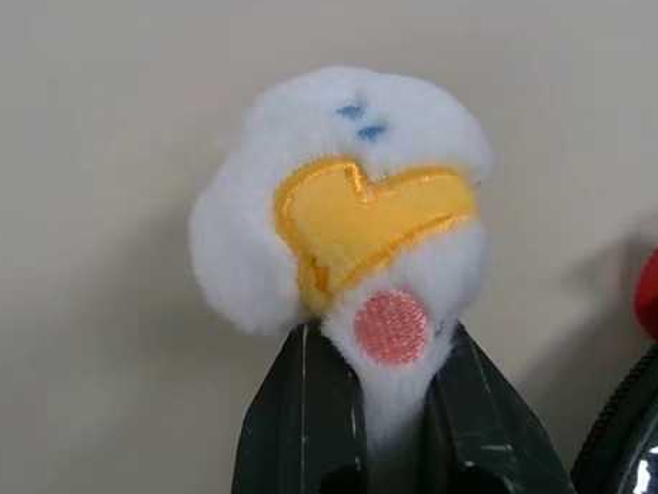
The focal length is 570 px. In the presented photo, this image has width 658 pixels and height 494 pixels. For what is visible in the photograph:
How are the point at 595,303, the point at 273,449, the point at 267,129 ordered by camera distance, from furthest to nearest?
the point at 595,303
the point at 267,129
the point at 273,449

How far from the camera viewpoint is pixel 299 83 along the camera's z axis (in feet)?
0.30

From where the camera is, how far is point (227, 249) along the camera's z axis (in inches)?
3.27

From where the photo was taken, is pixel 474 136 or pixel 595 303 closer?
pixel 474 136

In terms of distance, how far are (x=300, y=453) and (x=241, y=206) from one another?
0.04m

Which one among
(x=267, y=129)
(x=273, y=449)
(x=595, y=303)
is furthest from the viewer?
(x=595, y=303)

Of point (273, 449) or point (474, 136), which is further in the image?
point (474, 136)

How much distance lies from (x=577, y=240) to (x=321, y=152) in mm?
88

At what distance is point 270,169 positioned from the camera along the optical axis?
8.4 centimetres

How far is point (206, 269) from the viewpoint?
85mm

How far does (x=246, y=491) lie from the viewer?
6.0cm

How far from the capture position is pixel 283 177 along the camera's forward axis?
83mm

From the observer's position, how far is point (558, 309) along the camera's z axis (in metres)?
0.14

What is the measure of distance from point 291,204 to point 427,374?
3.0 centimetres

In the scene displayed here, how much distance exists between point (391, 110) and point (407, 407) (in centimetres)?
4.4

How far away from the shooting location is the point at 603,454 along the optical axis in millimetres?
113

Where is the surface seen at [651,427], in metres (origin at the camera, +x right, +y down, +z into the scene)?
(0.065, 0.036, 0.112)

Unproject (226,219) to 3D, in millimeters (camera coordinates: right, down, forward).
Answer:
(-15, -4, 83)

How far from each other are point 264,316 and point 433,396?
27 mm

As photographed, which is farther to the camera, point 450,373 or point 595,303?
point 595,303

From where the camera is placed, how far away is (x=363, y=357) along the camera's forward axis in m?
0.07

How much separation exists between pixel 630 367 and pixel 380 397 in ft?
0.29

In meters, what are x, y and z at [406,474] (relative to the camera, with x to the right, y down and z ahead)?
(0.010, 0.029, 0.072)
